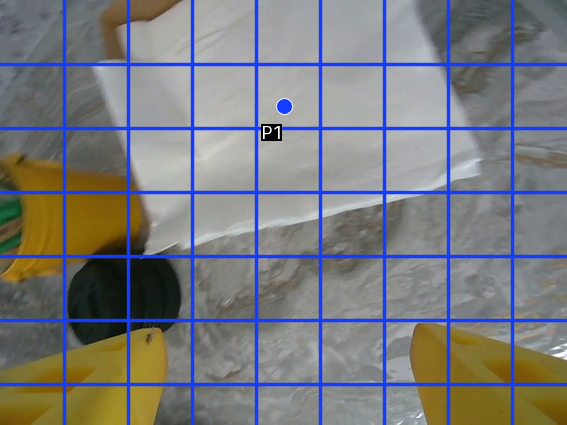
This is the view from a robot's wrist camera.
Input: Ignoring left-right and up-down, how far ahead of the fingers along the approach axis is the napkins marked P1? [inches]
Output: 8.2 in
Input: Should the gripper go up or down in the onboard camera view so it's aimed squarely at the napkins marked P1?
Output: up
